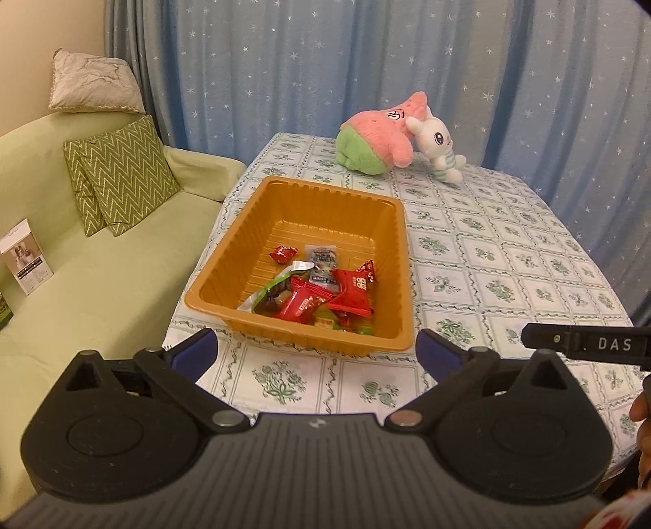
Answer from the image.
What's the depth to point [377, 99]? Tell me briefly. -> 906mm from the camera.
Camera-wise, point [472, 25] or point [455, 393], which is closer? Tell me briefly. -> I'd say point [455, 393].
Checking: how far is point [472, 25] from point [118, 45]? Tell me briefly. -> Roughly 1510mm.
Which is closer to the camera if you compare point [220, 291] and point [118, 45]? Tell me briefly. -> Point [220, 291], by the look of it.
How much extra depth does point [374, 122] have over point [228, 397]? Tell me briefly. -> By about 331mm.
